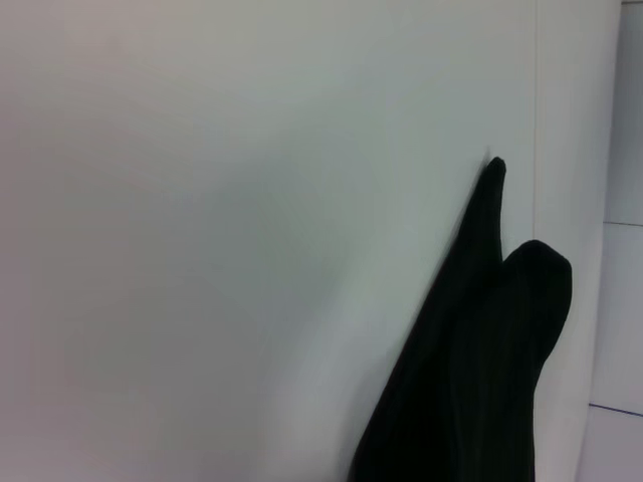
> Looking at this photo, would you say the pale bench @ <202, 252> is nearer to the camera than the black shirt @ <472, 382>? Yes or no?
Yes.
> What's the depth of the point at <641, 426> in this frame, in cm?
111.4 centimeters.
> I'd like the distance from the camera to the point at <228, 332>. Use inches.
4.8 inches.
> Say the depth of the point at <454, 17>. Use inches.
9.0 inches.
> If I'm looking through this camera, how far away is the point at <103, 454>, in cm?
9.5 centimeters.
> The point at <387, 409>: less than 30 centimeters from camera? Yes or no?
Yes.
